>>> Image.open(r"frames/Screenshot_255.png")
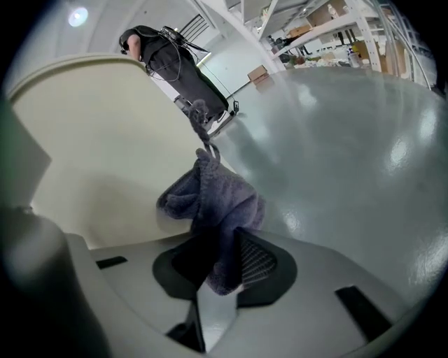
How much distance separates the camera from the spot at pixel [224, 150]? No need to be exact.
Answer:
about 58 cm
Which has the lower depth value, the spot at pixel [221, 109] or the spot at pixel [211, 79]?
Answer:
the spot at pixel [221, 109]
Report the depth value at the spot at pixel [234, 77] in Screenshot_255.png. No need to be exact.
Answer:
about 380 cm
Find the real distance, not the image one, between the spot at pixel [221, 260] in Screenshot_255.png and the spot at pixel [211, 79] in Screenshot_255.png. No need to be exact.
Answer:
about 601 cm
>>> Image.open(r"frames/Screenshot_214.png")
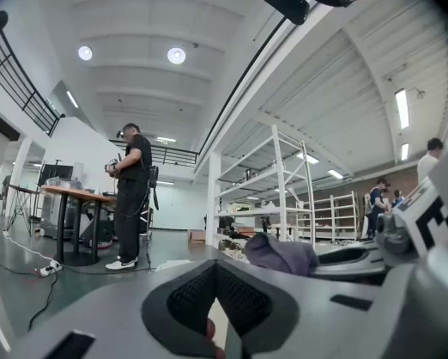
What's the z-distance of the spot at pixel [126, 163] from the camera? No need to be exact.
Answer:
about 114 cm
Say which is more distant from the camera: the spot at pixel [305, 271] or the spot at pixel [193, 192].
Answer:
the spot at pixel [193, 192]
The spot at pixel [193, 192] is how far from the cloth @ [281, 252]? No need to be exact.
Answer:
about 631 cm
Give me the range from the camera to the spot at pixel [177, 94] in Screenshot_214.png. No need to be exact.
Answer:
about 492 cm
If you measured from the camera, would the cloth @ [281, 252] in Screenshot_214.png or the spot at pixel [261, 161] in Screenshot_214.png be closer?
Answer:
the cloth @ [281, 252] in Screenshot_214.png
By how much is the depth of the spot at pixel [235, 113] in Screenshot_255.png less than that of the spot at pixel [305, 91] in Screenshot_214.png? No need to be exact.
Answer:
85 cm
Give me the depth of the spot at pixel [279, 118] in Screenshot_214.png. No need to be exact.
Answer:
about 255 cm
